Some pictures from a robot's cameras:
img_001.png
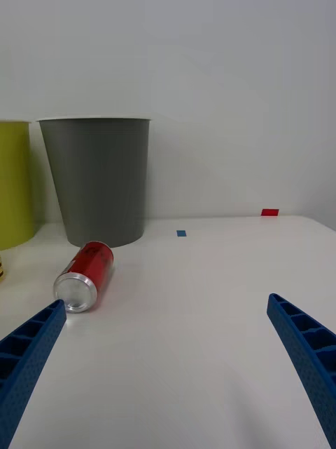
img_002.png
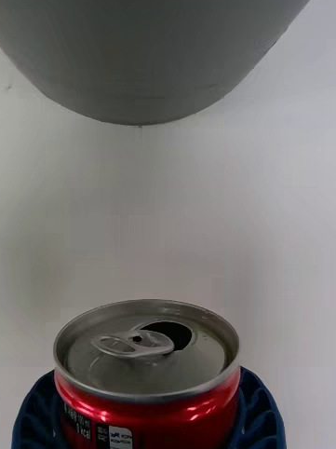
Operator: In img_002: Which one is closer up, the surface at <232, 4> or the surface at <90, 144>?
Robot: The surface at <232, 4> is closer to the camera.
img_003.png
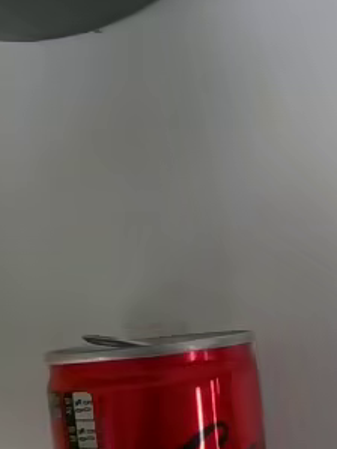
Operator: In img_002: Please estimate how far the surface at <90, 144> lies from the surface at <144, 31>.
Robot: Somewhere around 8.9 cm.
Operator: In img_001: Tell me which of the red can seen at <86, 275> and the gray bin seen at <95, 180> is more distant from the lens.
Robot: The gray bin is farther.
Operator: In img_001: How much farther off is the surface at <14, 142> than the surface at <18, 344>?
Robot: Depth difference is 36.0 cm.
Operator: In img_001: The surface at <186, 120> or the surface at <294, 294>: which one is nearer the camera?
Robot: The surface at <294, 294> is in front.
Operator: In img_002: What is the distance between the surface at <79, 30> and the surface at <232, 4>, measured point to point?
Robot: Looks like 4.6 cm.
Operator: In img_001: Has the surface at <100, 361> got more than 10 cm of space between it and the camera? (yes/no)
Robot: Yes.
